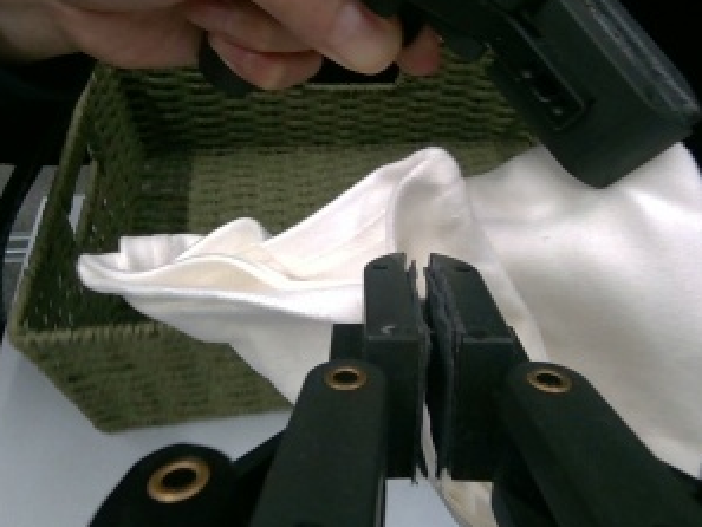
What's the distance to the point at (60, 197) from the camera position?
[1] 61.6 cm
[2] 28.7 cm
2

Tell me the distance between the camera and the point at (183, 102).
[1] 27.6 cm
[2] 43.3 cm
2

Would the point at (525, 138) be more than 100 cm from the camera in this shot?
[1] No
[2] Yes
1

Can you measure the point at (299, 190) to the point at (197, 199)?
[1] 5.6 cm
[2] 8.7 cm
2

